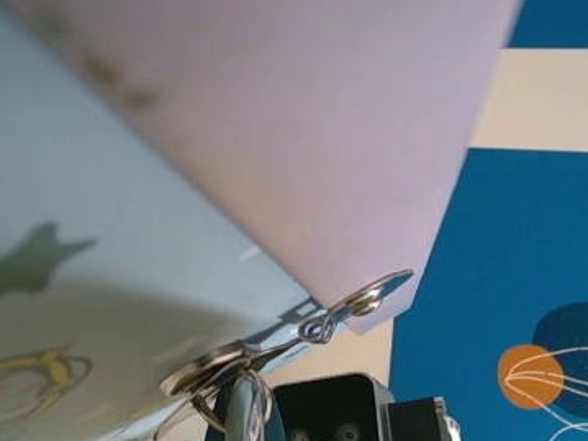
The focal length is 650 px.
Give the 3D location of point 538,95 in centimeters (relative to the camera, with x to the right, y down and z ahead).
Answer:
(25.3, -13.0, 70.1)

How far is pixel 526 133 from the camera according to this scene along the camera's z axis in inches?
27.32

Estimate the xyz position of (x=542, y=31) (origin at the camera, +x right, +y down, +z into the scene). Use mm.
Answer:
(263, -199, 714)

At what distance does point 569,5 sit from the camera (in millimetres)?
716

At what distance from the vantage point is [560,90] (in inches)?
27.50

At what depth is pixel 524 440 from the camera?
24.75 inches

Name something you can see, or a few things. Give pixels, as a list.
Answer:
- hasp rings (320, 328)

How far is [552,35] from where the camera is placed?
2.336 ft

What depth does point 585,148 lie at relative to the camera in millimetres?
682

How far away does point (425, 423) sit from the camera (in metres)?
0.22

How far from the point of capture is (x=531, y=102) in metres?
0.70
